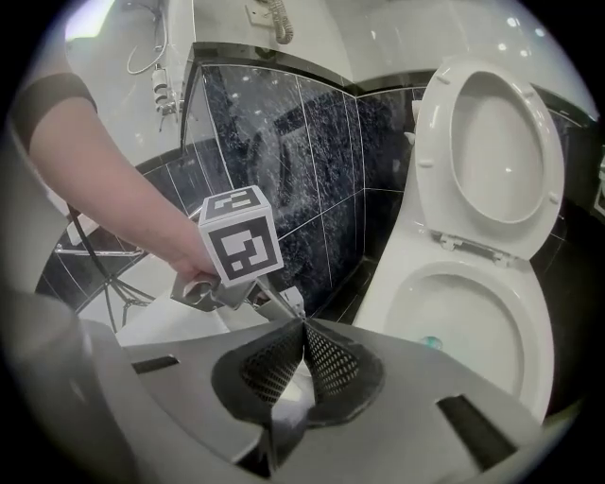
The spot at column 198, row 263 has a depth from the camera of 12.3cm.
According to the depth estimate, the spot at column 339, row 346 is 6.5cm from the camera.
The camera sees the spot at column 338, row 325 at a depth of 9.1cm.
